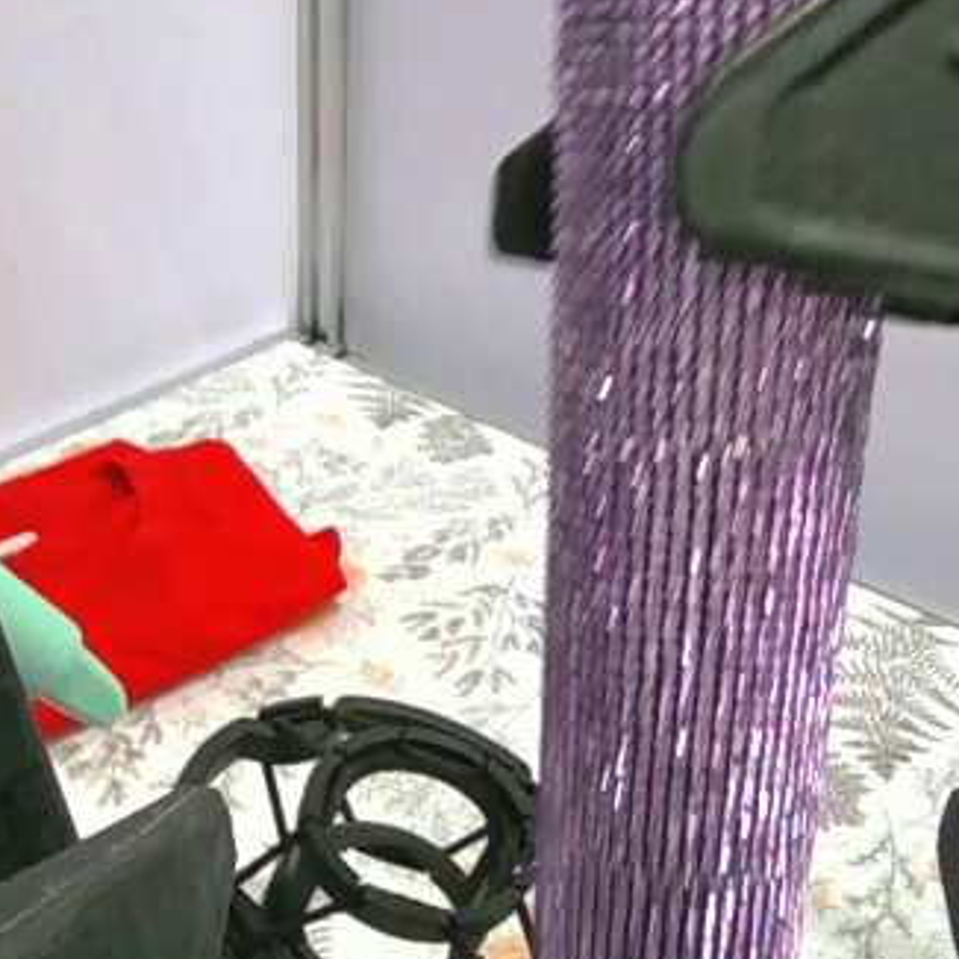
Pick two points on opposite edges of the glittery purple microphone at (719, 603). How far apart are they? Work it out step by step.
True size ≈ 3.7 cm
Edges: (549, 595), (843, 609)
Size in pixels = √((843 − 549)² + (609 − 595)²) = 294 px
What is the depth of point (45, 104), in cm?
72.5
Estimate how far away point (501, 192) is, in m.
0.164
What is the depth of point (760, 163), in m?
0.125
